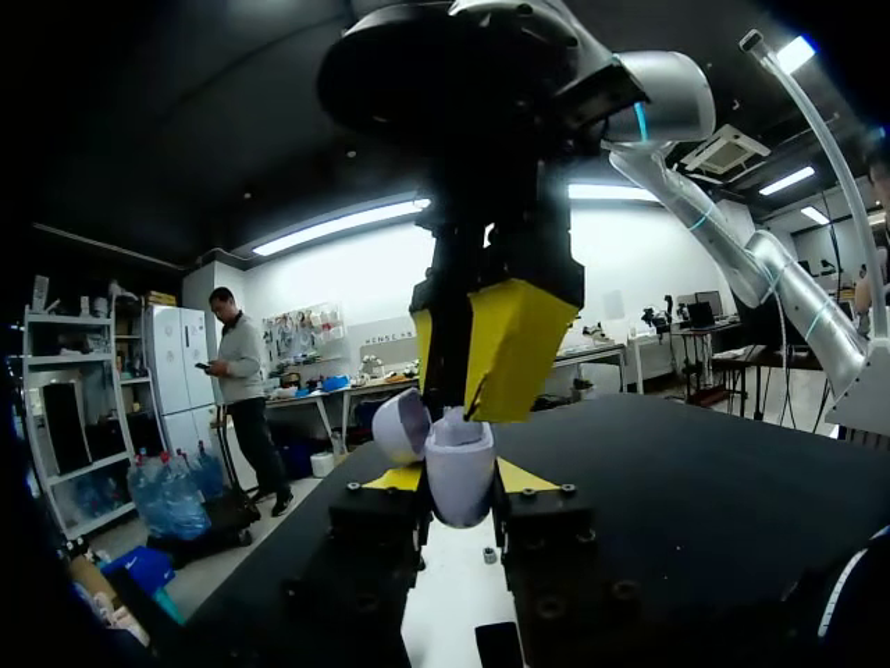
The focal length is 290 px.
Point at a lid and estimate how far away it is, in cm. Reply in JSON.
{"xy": [401, 425], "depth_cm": 8.7}
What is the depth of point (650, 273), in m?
3.083
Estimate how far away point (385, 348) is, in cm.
306.9
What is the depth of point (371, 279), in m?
3.139
